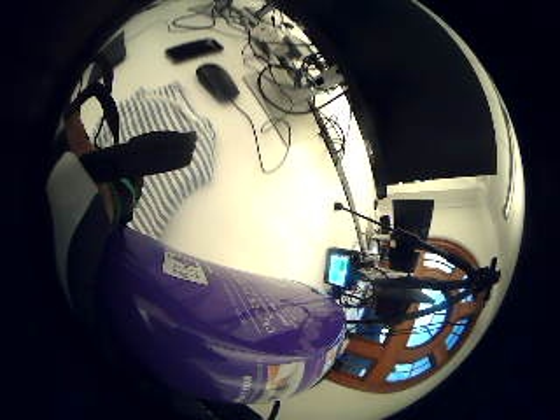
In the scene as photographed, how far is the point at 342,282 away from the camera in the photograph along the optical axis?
36.9 cm

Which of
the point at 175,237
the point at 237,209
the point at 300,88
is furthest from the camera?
the point at 300,88

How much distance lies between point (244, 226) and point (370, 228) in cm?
82.5

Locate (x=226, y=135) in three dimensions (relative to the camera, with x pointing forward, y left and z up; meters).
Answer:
(0.228, 0.112, 0.130)

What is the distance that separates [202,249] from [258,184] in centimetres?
16.1

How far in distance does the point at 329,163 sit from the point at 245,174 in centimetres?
32.3

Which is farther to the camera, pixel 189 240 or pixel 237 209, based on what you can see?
pixel 237 209

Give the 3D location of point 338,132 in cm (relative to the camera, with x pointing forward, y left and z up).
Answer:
(50.7, -23.7, 30.6)

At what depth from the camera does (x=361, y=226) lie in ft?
2.12

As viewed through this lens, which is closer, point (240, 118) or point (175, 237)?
point (175, 237)

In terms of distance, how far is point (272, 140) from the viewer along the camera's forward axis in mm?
295

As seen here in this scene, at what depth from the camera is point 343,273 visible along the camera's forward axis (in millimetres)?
375

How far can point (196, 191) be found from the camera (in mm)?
192

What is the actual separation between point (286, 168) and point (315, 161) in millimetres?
131

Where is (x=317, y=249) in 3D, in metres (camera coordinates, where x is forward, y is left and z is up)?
(0.383, -0.102, -0.144)

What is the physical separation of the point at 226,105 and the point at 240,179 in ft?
0.54

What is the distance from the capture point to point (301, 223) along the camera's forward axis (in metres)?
0.34

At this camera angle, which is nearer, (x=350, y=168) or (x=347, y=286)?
(x=347, y=286)

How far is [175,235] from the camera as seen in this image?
0.554 ft

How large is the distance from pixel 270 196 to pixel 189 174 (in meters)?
0.16

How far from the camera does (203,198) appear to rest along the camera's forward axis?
0.20 m

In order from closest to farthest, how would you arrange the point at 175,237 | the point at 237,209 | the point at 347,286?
the point at 175,237 → the point at 237,209 → the point at 347,286

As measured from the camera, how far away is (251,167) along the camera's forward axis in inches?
10.13
